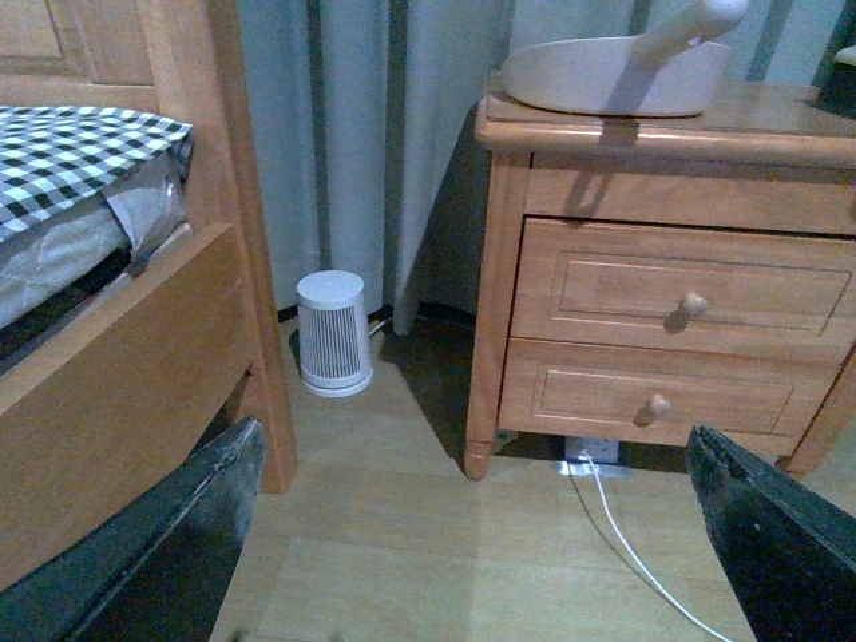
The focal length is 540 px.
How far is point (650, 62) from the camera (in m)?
0.457
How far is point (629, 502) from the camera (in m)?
0.733
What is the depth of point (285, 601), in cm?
61.7
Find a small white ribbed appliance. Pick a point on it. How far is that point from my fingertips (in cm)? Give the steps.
Where the fingertips would meet: pixel (473, 440), depth ≈ 10.2 cm
Small white ribbed appliance: pixel (331, 333), depth ≈ 87.6 cm
Ahead = object depth - fingertip depth = 87.6 - 10.2 = 77.4 cm
Right of the fingertips ≈ -16.6 cm
Down from the fingertips ≈ -1.2 cm
Straight-line distance = √(ahead² + right² + down²) = √(77.4² + (-16.6)² + (-1.2)²) = 79.2 cm
